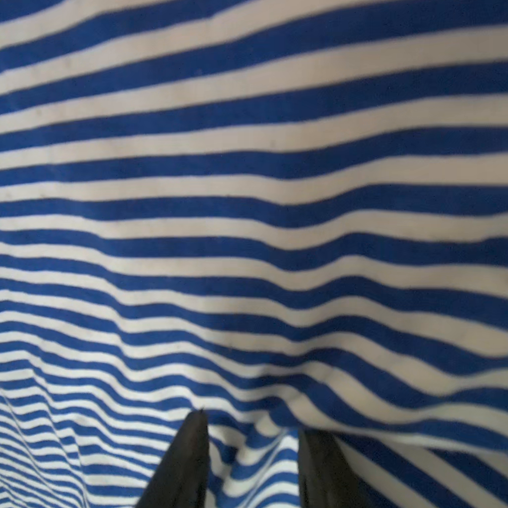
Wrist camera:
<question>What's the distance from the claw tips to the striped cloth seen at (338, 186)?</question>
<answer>2.7in.</answer>
